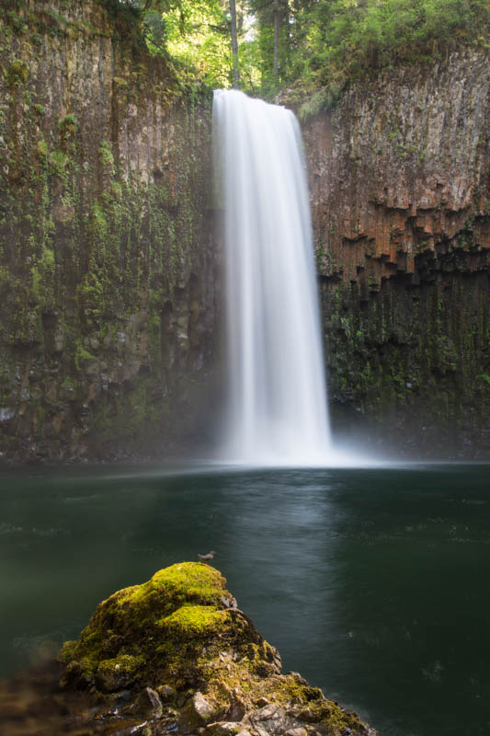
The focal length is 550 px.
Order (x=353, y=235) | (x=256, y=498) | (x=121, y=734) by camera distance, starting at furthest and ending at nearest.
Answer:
1. (x=353, y=235)
2. (x=256, y=498)
3. (x=121, y=734)

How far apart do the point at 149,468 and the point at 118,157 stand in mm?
10696

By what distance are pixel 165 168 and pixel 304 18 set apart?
48.4 feet

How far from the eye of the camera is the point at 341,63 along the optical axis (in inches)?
886

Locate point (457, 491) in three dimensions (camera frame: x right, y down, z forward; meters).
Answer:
(4.77, 2.78, 12.27)

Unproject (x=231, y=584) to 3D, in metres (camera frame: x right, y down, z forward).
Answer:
(-0.15, 2.42, 6.11)

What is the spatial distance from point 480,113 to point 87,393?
58.1ft

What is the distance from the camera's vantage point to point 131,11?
19.4 meters

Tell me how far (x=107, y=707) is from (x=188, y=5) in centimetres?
3422

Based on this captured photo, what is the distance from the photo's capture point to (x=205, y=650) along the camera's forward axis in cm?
344

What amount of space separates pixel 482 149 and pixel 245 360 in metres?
11.9

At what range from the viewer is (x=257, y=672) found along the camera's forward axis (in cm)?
338

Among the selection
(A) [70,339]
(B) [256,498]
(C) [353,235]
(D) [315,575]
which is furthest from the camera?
(C) [353,235]

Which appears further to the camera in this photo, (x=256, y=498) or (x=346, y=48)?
(x=346, y=48)

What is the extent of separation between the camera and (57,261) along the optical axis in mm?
17750

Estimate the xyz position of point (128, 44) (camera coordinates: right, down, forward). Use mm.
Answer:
(-4137, -11450, 19344)

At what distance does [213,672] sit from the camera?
327 centimetres

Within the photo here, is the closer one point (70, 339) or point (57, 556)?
point (57, 556)

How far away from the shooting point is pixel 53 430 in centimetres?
1769

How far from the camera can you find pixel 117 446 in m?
19.0

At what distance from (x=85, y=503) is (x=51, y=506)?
2.11 feet

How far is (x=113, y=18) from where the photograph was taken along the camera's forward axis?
747 inches
